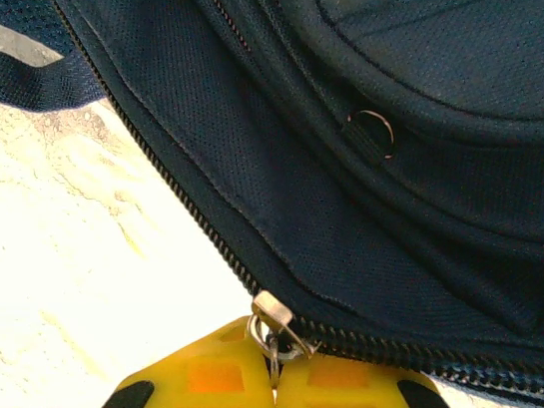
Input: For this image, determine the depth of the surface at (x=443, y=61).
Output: It's 12.2 centimetres away.
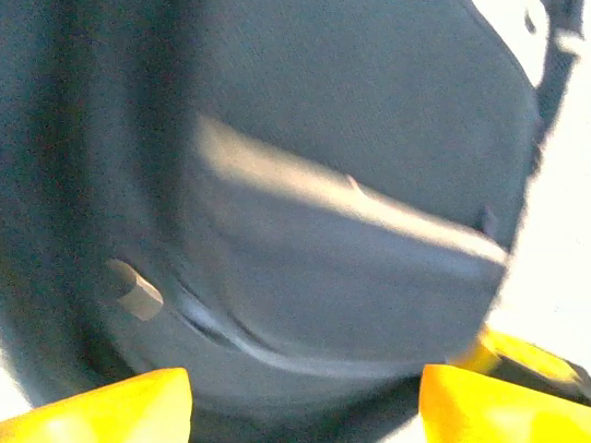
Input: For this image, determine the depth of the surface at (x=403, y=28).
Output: It's 15.9 centimetres away.
